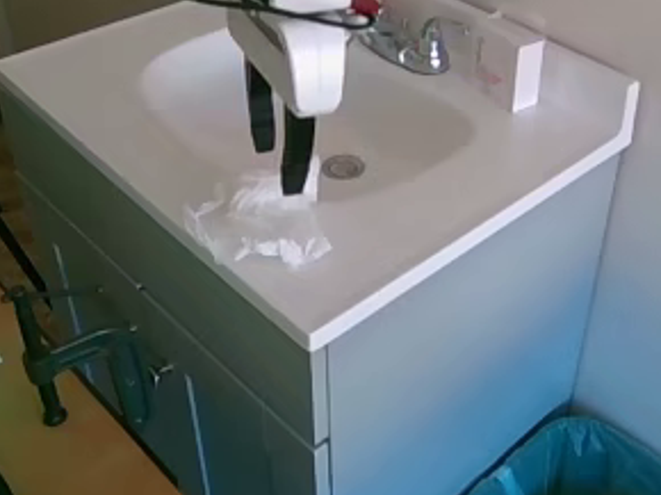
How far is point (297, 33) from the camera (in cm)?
66.8
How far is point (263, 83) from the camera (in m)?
0.819
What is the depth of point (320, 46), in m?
0.676
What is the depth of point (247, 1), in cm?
72.6
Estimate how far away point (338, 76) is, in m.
0.690
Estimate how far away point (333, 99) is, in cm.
69.5
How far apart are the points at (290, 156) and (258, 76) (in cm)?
10.0
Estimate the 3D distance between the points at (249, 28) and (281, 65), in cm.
8.8
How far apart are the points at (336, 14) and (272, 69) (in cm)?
8.0
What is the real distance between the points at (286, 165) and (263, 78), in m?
0.102
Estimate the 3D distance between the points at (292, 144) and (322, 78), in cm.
8.7
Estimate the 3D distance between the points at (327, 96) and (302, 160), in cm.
9.2
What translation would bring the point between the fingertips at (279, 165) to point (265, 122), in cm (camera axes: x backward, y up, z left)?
-2.1, 4.0, 1.6
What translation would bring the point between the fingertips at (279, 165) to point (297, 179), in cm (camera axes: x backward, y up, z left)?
4.3, -1.1, -2.2
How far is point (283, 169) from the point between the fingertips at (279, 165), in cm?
5.3
